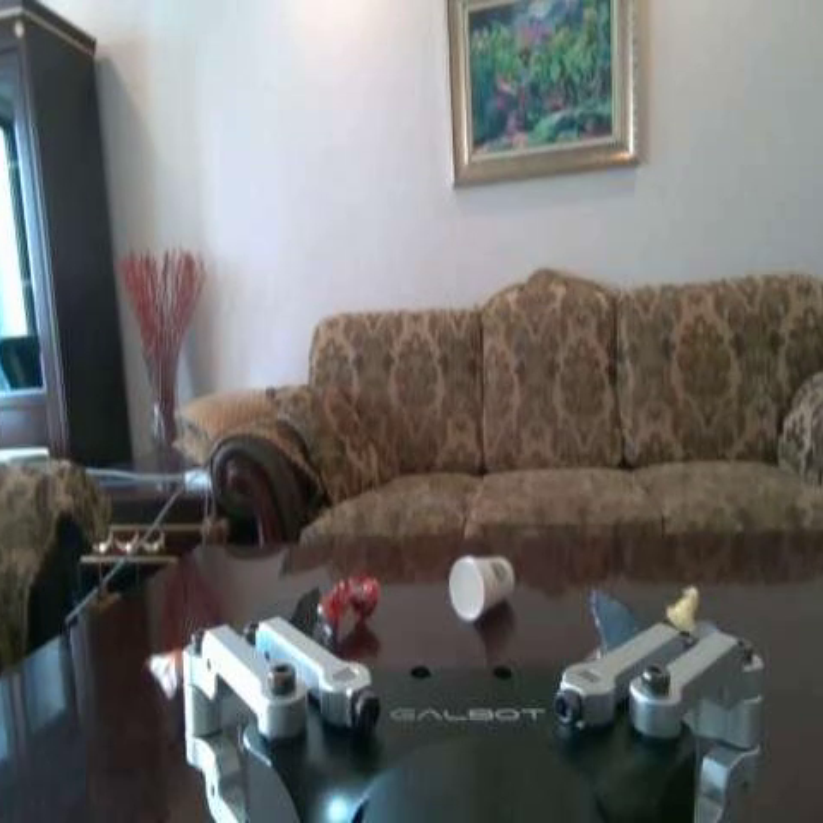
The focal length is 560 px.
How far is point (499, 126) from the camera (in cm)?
247.6
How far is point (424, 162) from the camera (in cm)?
256.4
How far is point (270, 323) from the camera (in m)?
2.768
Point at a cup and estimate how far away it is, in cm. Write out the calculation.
Position in the image: (480, 582)
Edges: (450, 588), (513, 588)
Apparent size = 513 - 450 = 63 px
Actual size: about 10.8 cm
Depth = focal length * actual size / apparent size = 560 * 10.8 / 63 = 96.0 cm
